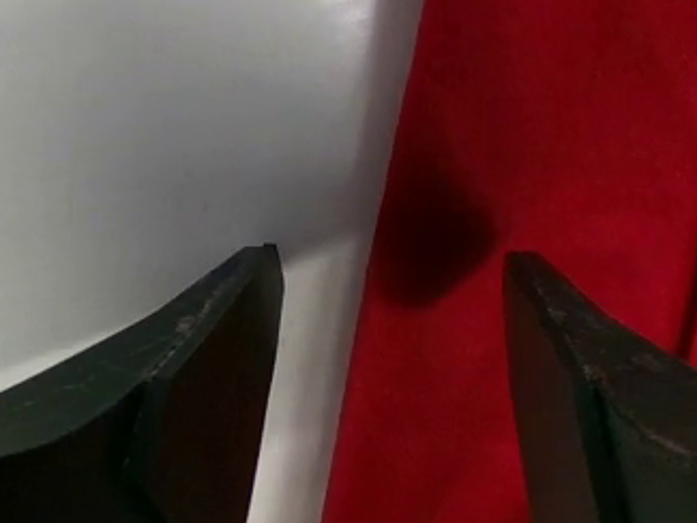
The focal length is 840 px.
[request] Find the depth of point [520, 322]. (in metres) A rough figure will do. Just the number.
[reply] 0.12
[request] Which is more close to camera, point [234, 129] or point [97, 393]?
[reply] point [97, 393]
[request] Please give distance of point [209, 266] from point [520, 322]. (in metres) A rough figure will do. Just the number.
[reply] 0.06
[request] Report the point-to-point distance between point [294, 442] and point [395, 97]. (in metres) A rough figure will do. Just the number.
[reply] 0.08
[request] Am I right that point [209, 266] is closer to the camera than point [294, 442], or not? Return a boolean.
[reply] True
[request] What depth does the camera see point [314, 281] at (metres)? A rough figure will do. Just the number.
[reply] 0.16
[request] So how far away from us is point [395, 97] in this picture (metres)? A rough figure will do. Just the number.
[reply] 0.15
[request] What's the 3D distance point [314, 281] to point [97, 393] (metres)? A rough figure will do. Just the number.
[reply] 0.08
